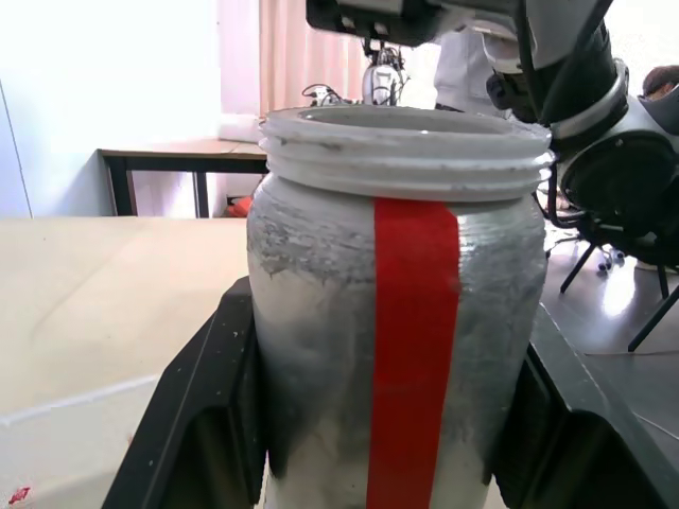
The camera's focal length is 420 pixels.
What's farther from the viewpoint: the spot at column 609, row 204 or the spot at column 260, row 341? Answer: spot at column 609, row 204
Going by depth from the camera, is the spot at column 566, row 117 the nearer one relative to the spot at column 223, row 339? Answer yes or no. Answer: no
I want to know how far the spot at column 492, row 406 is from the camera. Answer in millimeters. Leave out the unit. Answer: 62
